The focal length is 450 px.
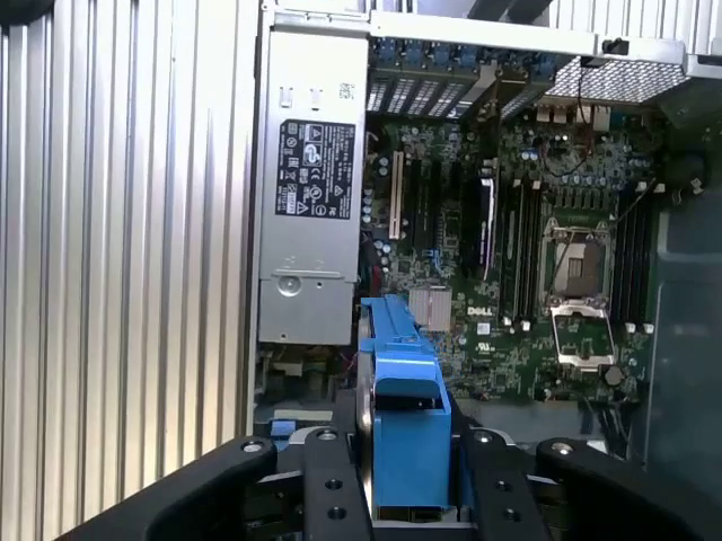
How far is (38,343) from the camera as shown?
0.444m

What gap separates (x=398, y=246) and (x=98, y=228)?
0.991 ft

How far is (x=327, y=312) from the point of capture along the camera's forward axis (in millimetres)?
303

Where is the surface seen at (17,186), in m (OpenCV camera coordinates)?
(-0.341, -0.089, 0.437)

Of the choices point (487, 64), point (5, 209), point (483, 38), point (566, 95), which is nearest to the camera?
point (483, 38)

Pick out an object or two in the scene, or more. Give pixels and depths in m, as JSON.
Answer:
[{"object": "blue bracket", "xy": [404, 416], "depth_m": 0.121}]

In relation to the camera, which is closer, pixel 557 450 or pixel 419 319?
pixel 557 450

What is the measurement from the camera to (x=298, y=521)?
0.346 feet

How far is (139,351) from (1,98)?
28.2 centimetres

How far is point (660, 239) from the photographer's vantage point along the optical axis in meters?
0.468

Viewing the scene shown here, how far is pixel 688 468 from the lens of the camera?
0.432 metres

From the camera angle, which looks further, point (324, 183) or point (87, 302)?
point (87, 302)

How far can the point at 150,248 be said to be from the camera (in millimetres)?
450

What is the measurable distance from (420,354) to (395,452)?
1.12 inches

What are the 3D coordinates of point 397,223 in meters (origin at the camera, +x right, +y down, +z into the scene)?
(0.035, -0.051, 0.433)

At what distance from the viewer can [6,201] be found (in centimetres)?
44.0

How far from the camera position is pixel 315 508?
85 millimetres

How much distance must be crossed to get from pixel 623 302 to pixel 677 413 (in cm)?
12.0
